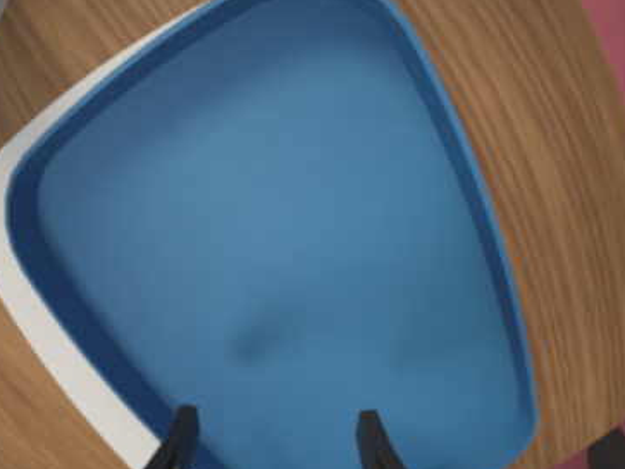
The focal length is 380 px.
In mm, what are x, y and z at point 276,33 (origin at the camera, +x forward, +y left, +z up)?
(136, 13, 81)

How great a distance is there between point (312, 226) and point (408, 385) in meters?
0.103

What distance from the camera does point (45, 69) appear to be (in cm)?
13.8

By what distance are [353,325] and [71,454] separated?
0.835 ft

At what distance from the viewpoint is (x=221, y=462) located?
0.209 meters

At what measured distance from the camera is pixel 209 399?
191 millimetres

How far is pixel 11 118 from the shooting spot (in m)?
0.144

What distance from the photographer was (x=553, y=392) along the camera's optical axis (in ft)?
0.645

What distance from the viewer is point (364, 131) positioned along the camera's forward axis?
148mm

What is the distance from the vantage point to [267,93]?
0.144m

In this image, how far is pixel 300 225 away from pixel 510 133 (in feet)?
0.342

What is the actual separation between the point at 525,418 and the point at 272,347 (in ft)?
0.520

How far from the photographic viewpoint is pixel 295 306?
17.2 centimetres

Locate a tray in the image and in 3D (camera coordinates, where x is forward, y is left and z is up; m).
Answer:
(284, 250), at (0.164, 0.012, -0.007)

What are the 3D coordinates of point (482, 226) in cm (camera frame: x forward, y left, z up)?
(14.8, -7.2, 0.4)
